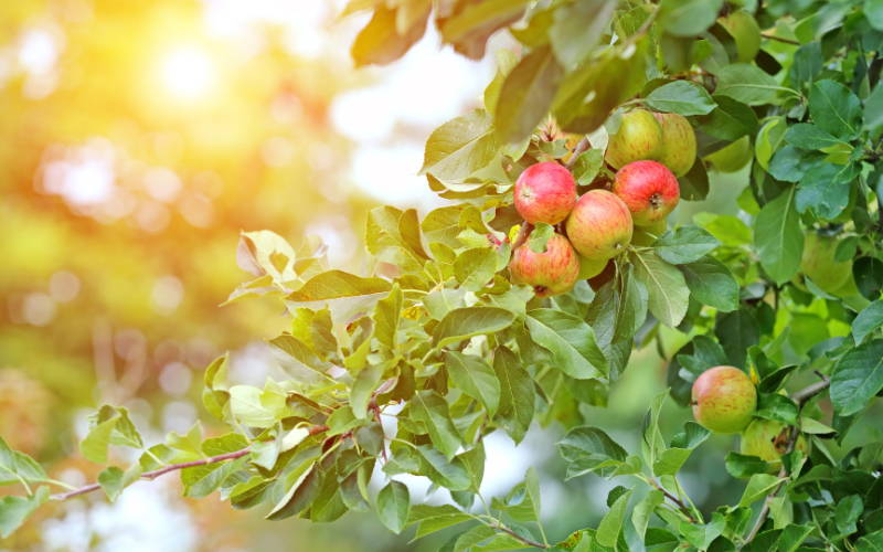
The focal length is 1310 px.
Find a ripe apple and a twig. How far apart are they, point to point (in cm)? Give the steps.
Ripe apple: at (647, 191), depth ≈ 116.3 cm
Twig: at (178, 467), depth ≈ 108.7 cm
Gap across the image ≈ 46.3 cm
Depth gap = 116.3 - 108.7 = 7.6 cm
Distance = √(gap across the image² + depth gap²) = √(46.3² + 7.6²) = 46.9 cm
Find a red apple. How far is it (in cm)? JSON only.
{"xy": [546, 266], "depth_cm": 112.1}
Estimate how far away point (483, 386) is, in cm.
107.6
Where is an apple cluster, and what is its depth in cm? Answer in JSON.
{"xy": [602, 208], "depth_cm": 112.6}
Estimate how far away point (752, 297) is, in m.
1.488
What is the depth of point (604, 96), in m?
0.912
